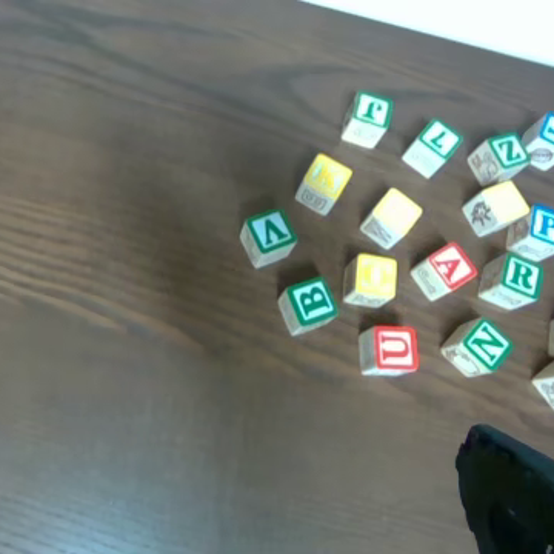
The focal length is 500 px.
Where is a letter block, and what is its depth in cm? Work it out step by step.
Position in the image: (519, 280)
Edges: (502, 306), (520, 259)
Apparent size = √((520 - 502)² + (306 - 259)²) = 50 px
Real size ≈ 3.8 cm
Distance from the camera = focal length · real size / apparent size = 500 · 3.8 / 50 = 38.0 cm
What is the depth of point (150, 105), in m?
0.426
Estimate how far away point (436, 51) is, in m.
0.473
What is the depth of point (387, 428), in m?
0.359
